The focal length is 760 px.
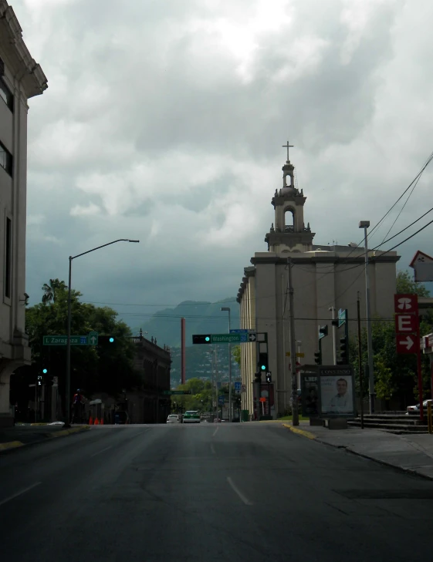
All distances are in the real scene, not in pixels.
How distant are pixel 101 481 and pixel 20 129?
2890 centimetres

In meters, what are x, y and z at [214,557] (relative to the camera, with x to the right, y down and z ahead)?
(-0.02, 3.03, 8.27)

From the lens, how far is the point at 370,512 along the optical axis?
459 inches

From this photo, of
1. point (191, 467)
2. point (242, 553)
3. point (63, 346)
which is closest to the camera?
point (242, 553)

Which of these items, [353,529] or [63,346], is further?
[63,346]

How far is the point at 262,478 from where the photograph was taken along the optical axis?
16.1 meters

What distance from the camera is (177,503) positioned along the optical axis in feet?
40.9

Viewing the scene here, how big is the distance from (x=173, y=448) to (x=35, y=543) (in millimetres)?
15765

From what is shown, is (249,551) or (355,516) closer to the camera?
(249,551)

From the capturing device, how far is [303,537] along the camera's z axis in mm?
9469

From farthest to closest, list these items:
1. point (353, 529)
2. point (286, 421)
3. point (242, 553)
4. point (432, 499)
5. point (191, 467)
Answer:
point (286, 421) > point (191, 467) > point (432, 499) > point (353, 529) > point (242, 553)

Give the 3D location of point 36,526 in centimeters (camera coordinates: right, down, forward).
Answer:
(-246, 337, 1034)

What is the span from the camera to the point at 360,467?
1889 cm

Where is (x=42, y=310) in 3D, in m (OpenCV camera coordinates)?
(-15.37, 2.58, 66.69)

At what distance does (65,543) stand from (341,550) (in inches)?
130

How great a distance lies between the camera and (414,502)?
42.3 ft

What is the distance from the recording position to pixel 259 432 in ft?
113

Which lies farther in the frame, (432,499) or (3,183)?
(3,183)

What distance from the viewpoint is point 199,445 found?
25.7 meters

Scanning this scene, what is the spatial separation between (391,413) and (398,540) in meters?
35.1

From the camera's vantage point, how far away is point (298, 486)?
14898 mm

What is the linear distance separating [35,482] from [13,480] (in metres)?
0.72

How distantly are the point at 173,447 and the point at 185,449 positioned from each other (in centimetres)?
85
